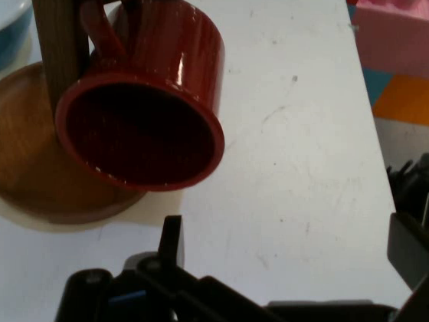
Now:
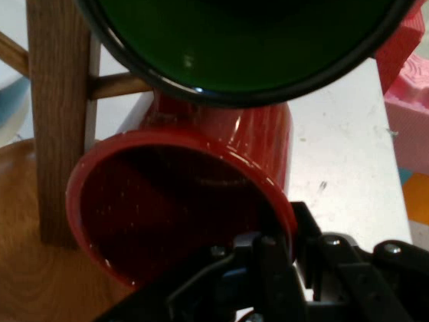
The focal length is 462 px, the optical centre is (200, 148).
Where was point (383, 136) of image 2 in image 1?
[345, 30]
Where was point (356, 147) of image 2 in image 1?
[322, 44]
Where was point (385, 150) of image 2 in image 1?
[348, 43]
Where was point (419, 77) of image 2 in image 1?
out of view
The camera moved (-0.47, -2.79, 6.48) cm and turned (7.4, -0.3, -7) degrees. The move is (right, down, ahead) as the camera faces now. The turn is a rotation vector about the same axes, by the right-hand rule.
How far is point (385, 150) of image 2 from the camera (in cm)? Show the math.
Same point in image 1: (348, 43)
Lens distortion: small
With the camera's turn undone = (348, 43) rotated by (-7.4, 0.3, 7) degrees = (356, 123)
Disparity in x = 356 − 385 = -29 px
Pixels from centre = 356 − 200 = 156 px
Depth = (focal length × move right − pixels from centre × move ahead) / disparity = (462 × (-0.47) − 156 × 6.48) / (-29) = (-217.14 − 1010.88) / (-29) = -1228.02 / (-29) = 42.3 cm
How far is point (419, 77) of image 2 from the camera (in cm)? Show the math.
Same point in image 1: out of view, so can't triangulate
Depth ≈ 92.0 cm
